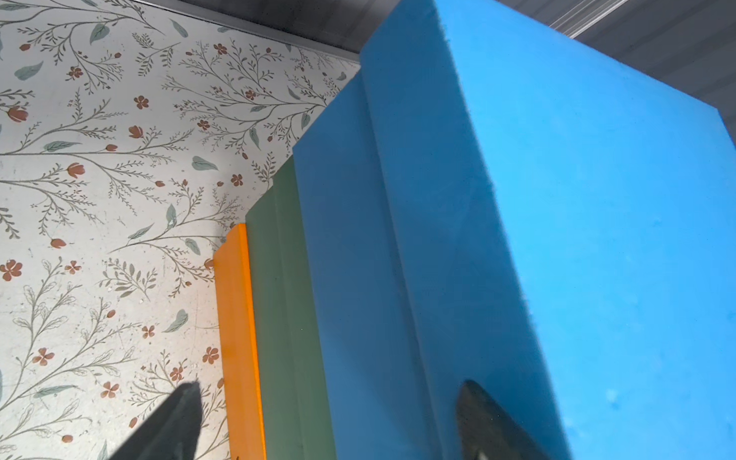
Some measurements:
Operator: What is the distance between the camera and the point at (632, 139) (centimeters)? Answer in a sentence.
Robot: The depth of the point at (632, 139) is 17.3 cm.
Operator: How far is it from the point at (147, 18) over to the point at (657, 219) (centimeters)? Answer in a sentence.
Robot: A straight line from the point at (147, 18) to the point at (657, 219) would be 54.3 cm long.
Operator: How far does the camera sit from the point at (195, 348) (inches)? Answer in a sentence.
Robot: Measured from the camera, the point at (195, 348) is 13.6 in away.
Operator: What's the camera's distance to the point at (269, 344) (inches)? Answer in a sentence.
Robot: The estimated depth of the point at (269, 344) from the camera is 9.8 in.
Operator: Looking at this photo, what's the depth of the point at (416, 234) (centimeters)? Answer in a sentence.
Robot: From the lens, the point at (416, 234) is about 12.4 cm away.
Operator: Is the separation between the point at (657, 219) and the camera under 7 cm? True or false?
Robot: False.
